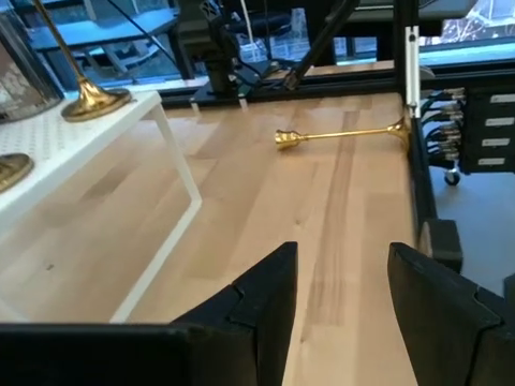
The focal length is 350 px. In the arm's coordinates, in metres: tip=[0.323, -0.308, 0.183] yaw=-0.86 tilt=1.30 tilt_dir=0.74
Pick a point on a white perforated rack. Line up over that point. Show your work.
White perforated rack: at (62, 144)
Where the gripper would land: below the image
Offset right in the image ≈ -0.227 m
Offset up in the image ≈ 0.185 m
Image right, in the arm's axes = (cos(yaw), sin(yaw)) = (cos(-0.86), sin(-0.86)) = (0.652, -0.758)
Image up, in the arm's axes = (-sin(yaw), cos(yaw)) = (0.758, 0.652)
Move = offset right × image right + offset up × image up = -0.227 × (0.652, -0.758) + 0.185 × (0.758, 0.652) = (-0.008, 0.293) m
Target = tip + move = (0.323, -0.308) + (-0.008, 0.293) = (0.315, -0.015) m
Length of the move = √((-0.008)² + 0.293²) = 0.293 m
Lined up before moving (within 0.02 m)? 0.293 ≥ 0.02, so no
